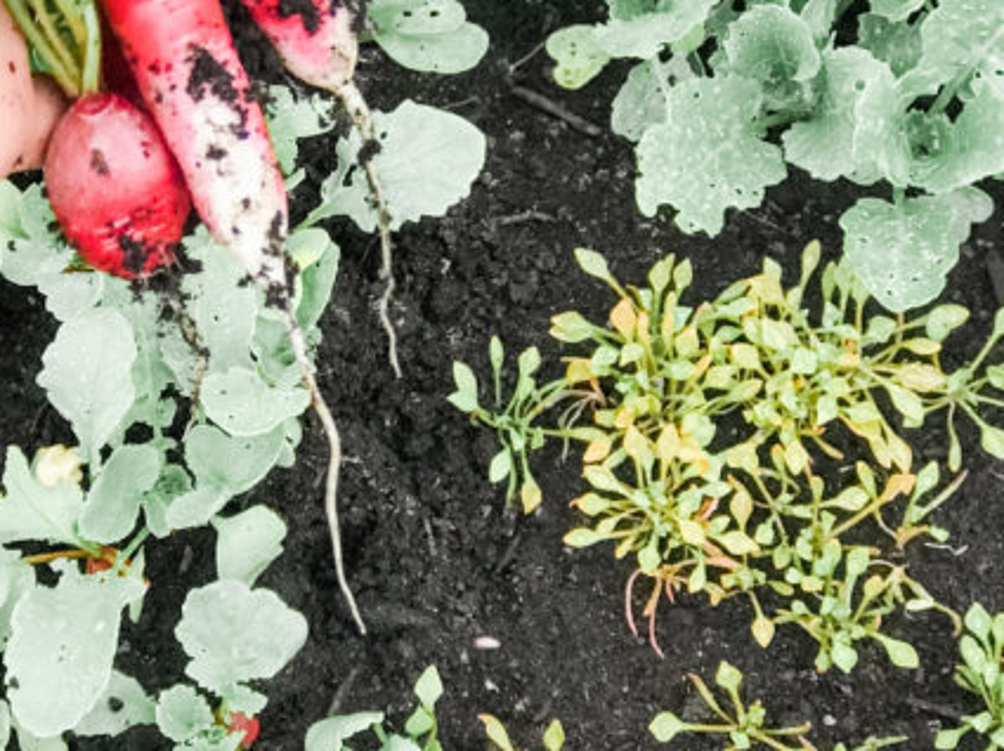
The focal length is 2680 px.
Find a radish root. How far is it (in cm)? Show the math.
Pixel: (329, 466)
Edge pixels: (289, 301), (364, 636)
Apparent size = √((364 - 289)² + (636 - 301)²) = 343 px
Physical size ≈ 7.9 cm
Depth = focal length · physical size / apparent size = 2680 · 7.9 / 343 = 61.7 cm
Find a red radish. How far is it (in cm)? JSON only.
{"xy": [301, 24], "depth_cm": 60.6}
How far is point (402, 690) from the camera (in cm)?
64.4
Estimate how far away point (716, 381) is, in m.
0.66
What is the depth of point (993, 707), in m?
0.65
